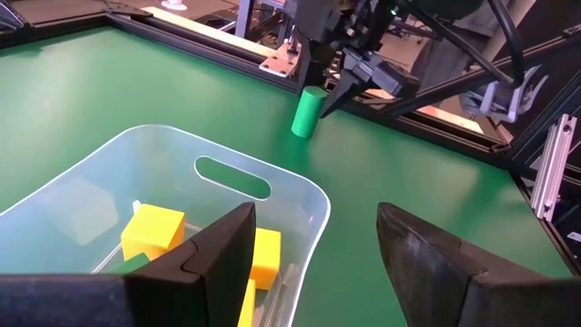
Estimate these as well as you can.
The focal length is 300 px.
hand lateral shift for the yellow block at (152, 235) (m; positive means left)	0.098
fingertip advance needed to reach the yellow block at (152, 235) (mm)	60
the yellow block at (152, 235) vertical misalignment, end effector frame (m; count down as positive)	0.048
